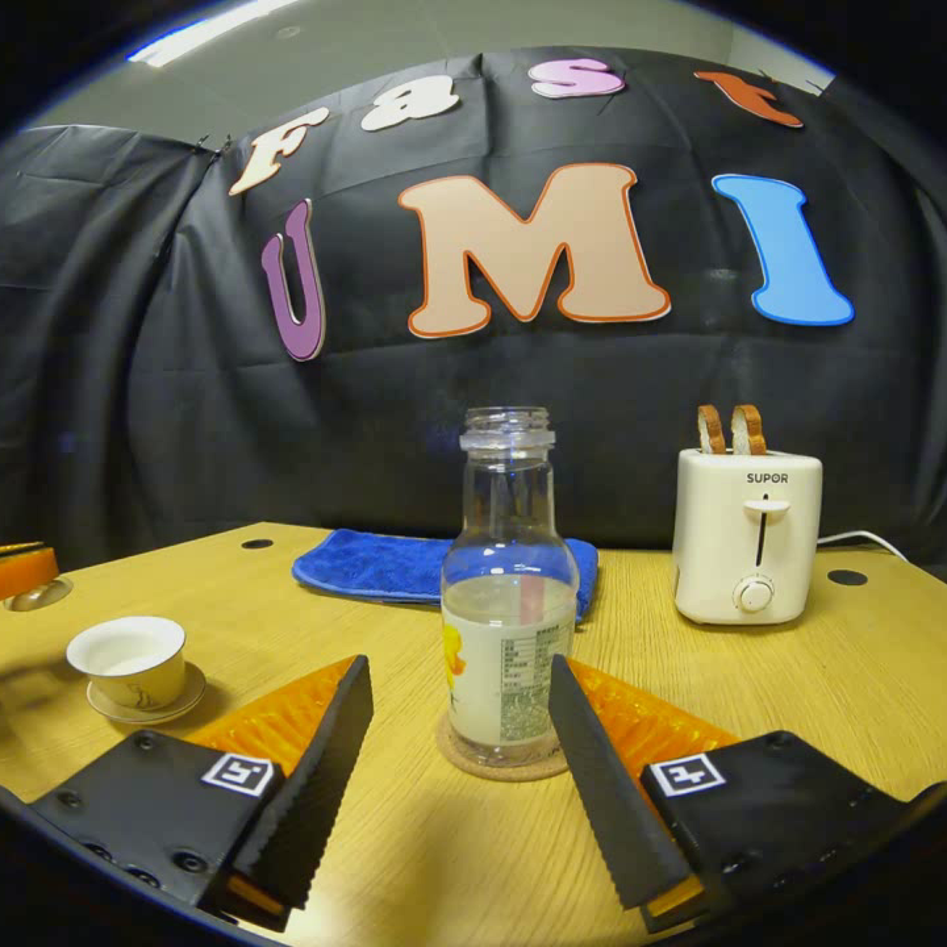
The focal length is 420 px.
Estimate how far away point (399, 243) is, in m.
0.566
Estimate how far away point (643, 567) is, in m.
0.492
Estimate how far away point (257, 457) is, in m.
0.768
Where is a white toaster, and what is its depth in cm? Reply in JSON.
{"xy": [746, 521], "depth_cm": 27.7}
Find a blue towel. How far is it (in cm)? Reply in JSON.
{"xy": [371, 567], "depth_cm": 44.9}
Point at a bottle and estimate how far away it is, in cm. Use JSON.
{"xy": [512, 570], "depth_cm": 15.7}
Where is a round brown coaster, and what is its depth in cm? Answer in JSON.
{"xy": [505, 774], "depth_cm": 16.5}
